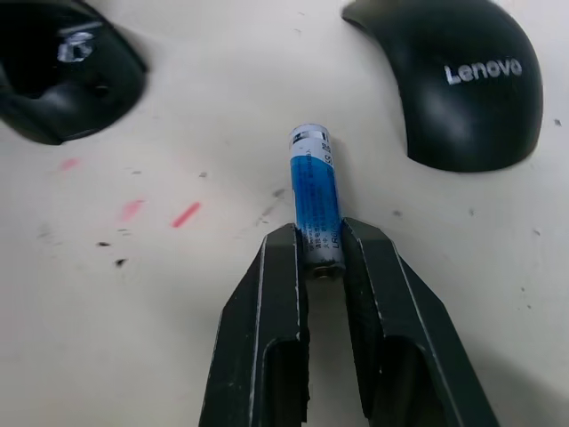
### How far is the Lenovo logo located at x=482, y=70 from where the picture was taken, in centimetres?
about 11.5 cm

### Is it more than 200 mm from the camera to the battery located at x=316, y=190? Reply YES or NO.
NO

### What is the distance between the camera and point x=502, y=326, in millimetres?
about 92 mm

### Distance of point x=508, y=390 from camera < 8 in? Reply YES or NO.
YES

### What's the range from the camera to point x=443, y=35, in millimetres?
about 122 mm

